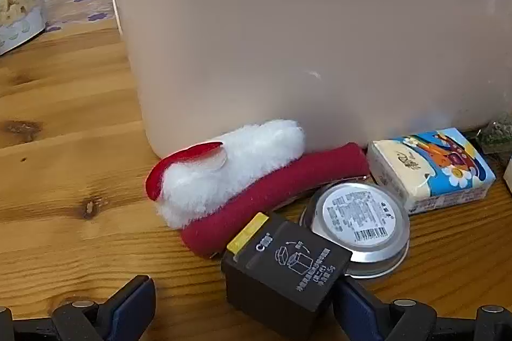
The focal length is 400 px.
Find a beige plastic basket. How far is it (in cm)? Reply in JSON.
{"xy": [361, 32], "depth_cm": 16.5}
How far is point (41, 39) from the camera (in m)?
0.385
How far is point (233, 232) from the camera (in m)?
0.161
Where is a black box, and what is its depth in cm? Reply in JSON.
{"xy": [280, 270], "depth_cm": 14.4}
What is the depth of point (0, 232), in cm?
19.3
